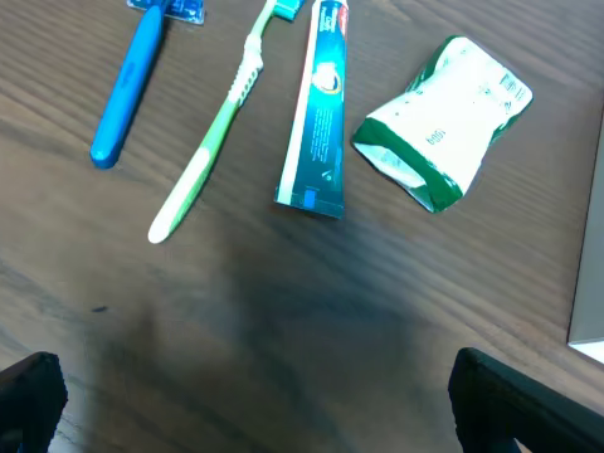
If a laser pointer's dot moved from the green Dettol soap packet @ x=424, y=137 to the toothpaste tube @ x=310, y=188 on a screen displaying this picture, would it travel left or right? Left.
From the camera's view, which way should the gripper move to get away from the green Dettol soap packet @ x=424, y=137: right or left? Left.
